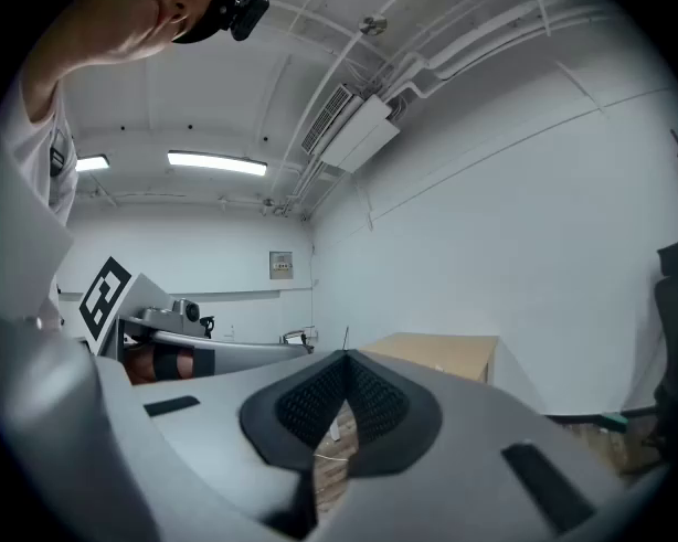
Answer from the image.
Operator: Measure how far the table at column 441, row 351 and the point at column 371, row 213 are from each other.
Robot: 1.67 m
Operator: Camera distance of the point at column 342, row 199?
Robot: 2.50 m
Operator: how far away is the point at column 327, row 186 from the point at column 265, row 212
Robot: 1.26 m
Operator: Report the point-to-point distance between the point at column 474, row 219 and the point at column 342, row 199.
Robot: 1.91 m
